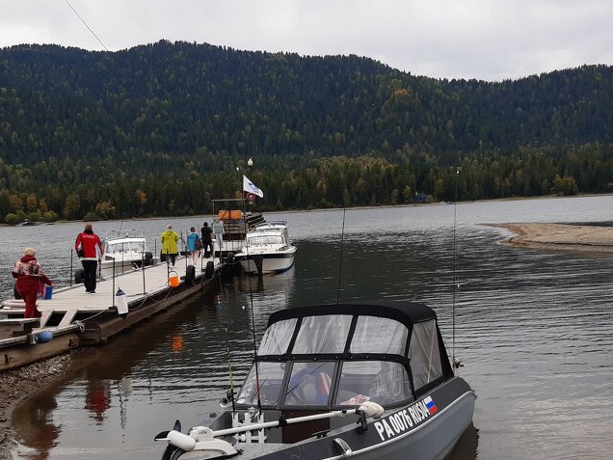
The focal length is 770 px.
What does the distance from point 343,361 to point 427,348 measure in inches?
72.8

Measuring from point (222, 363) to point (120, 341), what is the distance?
17.5 ft

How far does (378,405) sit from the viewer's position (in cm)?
982

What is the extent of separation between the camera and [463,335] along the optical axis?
23.6 metres

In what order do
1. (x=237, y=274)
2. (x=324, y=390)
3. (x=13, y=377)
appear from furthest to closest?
(x=237, y=274)
(x=13, y=377)
(x=324, y=390)

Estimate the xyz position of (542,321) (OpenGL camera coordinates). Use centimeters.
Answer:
(783, -305, -2520)

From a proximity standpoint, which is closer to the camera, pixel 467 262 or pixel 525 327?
pixel 525 327

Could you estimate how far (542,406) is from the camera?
1528 cm

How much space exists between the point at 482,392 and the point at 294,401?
722cm

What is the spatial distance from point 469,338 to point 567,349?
319 centimetres

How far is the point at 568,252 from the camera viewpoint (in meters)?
51.6

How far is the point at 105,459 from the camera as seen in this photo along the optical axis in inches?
531

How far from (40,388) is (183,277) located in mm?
17272

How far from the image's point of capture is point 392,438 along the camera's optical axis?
9857 millimetres

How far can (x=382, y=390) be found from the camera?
35.5 ft

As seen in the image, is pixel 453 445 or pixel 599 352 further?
pixel 599 352

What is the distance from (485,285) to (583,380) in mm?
18408

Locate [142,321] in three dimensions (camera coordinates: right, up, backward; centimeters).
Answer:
(-604, -339, -2850)

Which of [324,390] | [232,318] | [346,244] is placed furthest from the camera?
[346,244]

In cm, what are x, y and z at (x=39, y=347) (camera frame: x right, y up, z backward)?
(-704, -312, -2057)

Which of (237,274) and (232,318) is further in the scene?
(237,274)

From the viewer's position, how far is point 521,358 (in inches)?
785

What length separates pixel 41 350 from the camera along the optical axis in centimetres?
2068
